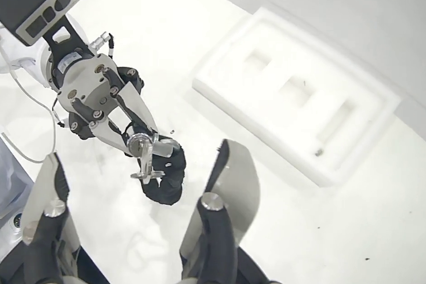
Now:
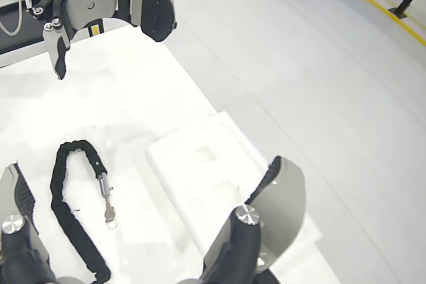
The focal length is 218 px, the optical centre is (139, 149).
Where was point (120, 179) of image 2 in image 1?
[176, 119]
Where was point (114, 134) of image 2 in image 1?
[151, 78]
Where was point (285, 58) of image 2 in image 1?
out of view
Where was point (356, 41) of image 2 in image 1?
out of view
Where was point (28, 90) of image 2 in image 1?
hidden
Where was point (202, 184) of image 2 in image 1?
[266, 91]
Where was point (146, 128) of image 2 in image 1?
[181, 59]
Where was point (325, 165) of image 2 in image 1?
[353, 43]
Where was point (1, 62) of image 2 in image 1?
out of view
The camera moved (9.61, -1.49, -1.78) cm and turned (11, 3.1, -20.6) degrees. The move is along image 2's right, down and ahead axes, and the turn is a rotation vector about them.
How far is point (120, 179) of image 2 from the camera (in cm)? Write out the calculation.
In image 1: (176, 119)
Lens distortion: small
Corrected for the turn = (176, 119) rotated by (-11, -3.1, 20.6) degrees = (165, 173)
Parallax in x = 165 - 120 = 45 px
Pixels from centre = 165 - 139 = 26 px
Depth = (focal length * move right - pixels from centre * move ahead) / parallax = (218 * 9.61 - 26 * (-1.78)) / 45 = (2094.98 - (-46.28)) / 45 = 2141.26 / 45 = 47.6 cm
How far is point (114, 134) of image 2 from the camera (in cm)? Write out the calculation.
In image 1: (151, 78)
Lens distortion: small
Corrected for the turn = (151, 78) rotated by (-11, -3.1, 20.6) degrees = (155, 128)
Parallax in x = 155 - 114 = 41 px
Pixels from centre = 155 - 139 = 16 px
Depth = (focal length * move right - pixels from centre * move ahead) / parallax = (218 * 9.61 - 16 * (-1.78)) / 41 = (2094.98 - (-28.48)) / 41 = 2123.46 / 41 = 51.8 cm
